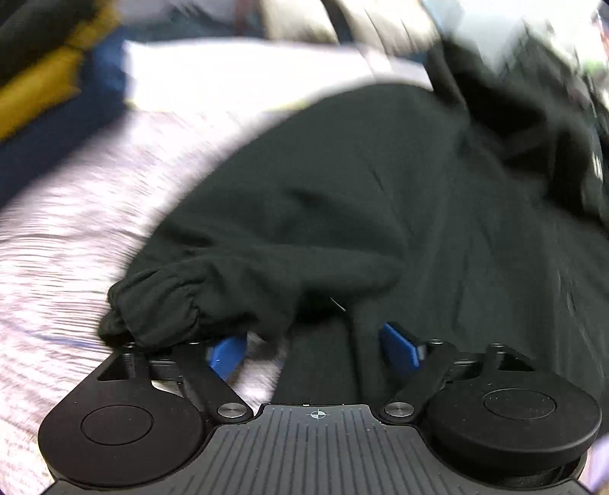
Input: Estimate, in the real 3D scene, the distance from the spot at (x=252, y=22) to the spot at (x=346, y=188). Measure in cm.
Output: Approx. 63.4cm.
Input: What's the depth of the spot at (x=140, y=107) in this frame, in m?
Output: Approx. 0.240m.
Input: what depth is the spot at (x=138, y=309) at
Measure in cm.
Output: Approx. 9.5cm.
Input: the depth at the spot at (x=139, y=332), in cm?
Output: Approx. 9.2cm.
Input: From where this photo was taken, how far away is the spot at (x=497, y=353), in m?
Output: Approx. 0.084m.
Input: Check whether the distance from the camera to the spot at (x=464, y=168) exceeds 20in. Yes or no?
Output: No.
